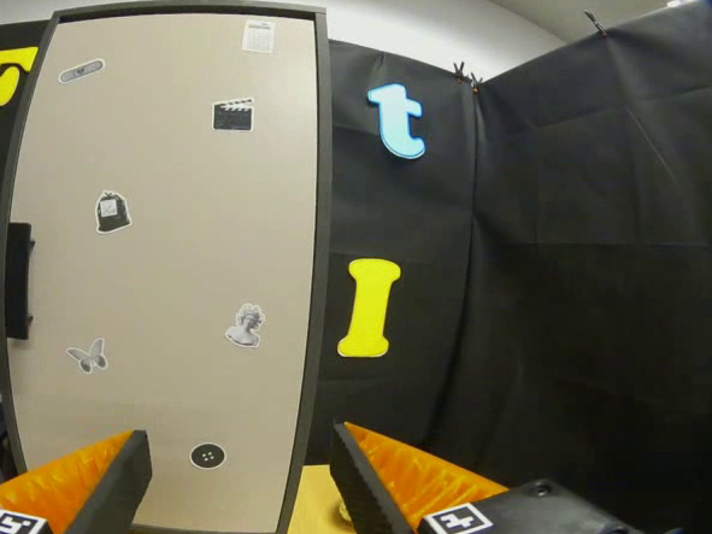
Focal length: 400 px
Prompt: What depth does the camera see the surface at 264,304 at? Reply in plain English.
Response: The surface at 264,304 sits about 370 millimeters away.

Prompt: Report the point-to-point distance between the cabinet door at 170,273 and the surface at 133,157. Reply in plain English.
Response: Looks like 143 millimeters.

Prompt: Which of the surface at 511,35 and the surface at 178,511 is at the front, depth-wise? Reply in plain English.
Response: Looks like the surface at 178,511.

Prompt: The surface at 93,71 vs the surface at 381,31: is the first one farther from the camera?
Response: nope

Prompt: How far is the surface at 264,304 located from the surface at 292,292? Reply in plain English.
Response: Just about 31 millimeters.

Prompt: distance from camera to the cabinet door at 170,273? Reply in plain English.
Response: Its depth is about 341 millimeters.

